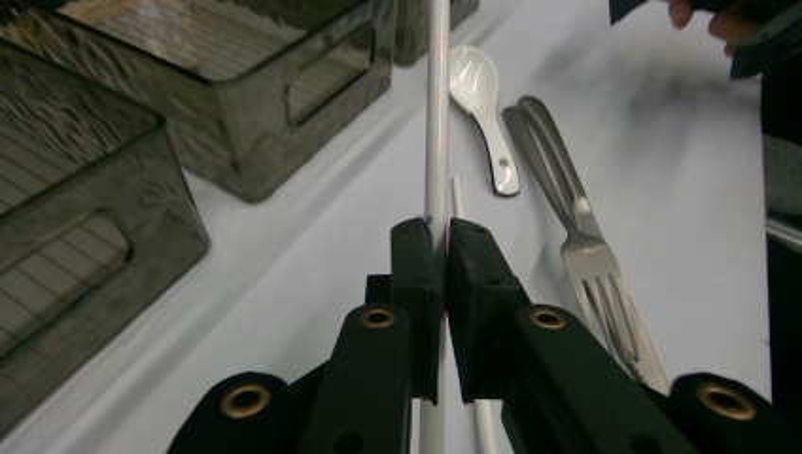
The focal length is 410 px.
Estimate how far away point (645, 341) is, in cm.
19.1
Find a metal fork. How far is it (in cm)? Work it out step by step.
Location: (591, 256)
Opposite edges: (562, 258), (604, 240)
Size in pixels = √((604 − 562)² + (258 − 240)²) = 46 px
Real size ≈ 2.2 cm
Depth = focal length × real size / size in pixels = 410 × 2.2 / 46 = 19.6 cm
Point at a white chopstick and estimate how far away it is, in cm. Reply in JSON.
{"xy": [435, 114], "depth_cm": 12.1}
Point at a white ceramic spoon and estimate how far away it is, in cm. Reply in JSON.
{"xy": [477, 89], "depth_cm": 30.3}
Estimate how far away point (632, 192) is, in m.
0.262
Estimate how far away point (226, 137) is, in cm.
19.2
